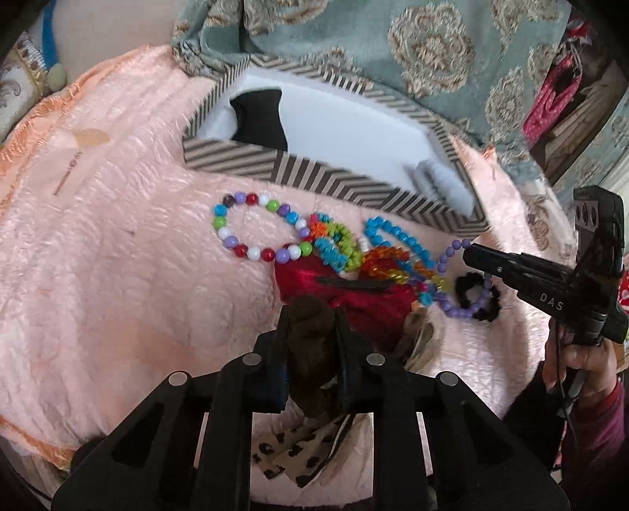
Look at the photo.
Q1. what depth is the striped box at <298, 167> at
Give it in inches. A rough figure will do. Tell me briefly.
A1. Roughly 7 in from the viewpoint.

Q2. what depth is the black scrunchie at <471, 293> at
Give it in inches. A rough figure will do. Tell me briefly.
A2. Roughly 8 in from the viewpoint.

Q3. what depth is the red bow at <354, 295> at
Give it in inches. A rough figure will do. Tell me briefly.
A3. Roughly 6 in from the viewpoint.

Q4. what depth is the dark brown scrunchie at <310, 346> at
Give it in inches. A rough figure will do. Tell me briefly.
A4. Roughly 4 in from the viewpoint.

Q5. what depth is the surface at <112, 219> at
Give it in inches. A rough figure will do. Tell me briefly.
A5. Roughly 5 in from the viewpoint.

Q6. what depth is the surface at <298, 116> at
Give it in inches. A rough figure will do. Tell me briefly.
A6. Roughly 10 in from the viewpoint.

